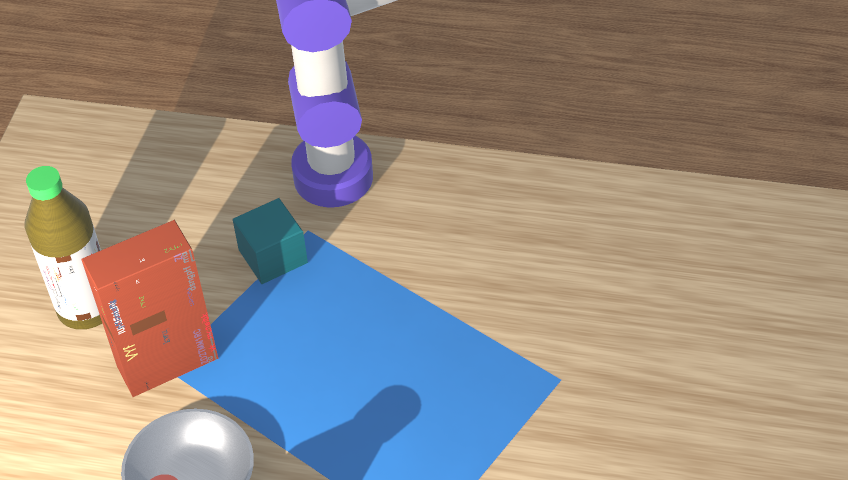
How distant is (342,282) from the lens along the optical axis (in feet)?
4.890

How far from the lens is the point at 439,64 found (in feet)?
8.850

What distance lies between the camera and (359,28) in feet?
9.070

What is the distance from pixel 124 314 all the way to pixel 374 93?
1386mm

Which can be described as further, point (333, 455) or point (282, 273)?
point (282, 273)

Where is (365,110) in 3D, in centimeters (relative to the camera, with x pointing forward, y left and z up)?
(262.9, 10.3, 22.9)

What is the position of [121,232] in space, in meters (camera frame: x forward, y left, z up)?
(1.541, 0.313, 0.008)

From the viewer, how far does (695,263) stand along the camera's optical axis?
4.898 feet

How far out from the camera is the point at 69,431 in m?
1.389

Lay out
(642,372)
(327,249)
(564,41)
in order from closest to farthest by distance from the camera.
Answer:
(642,372)
(327,249)
(564,41)

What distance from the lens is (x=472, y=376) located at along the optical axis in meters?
1.414

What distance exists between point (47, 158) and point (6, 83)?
1.161 m

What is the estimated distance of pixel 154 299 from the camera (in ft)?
4.353

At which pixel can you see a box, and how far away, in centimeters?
(152, 307), 133.3 centimeters

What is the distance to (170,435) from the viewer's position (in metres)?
1.367

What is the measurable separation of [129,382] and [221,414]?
9.8 cm

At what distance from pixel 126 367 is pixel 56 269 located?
0.114m

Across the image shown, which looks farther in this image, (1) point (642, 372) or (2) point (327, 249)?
(2) point (327, 249)
